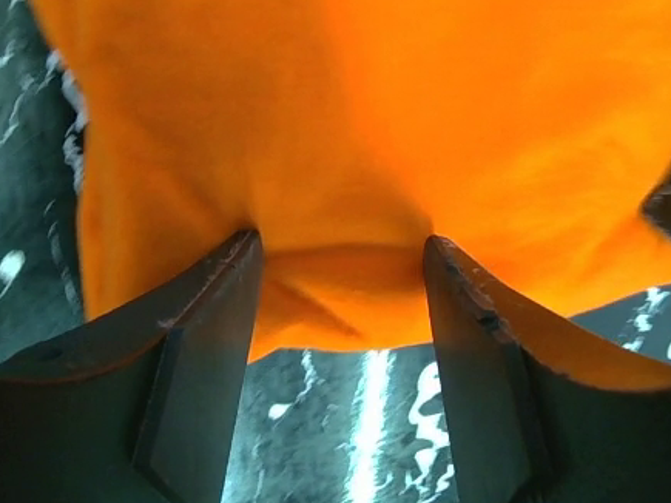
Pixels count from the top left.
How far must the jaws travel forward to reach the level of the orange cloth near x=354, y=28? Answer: The orange cloth near x=354, y=28: 2.7 cm.
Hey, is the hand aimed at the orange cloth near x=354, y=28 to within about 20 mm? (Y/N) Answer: N
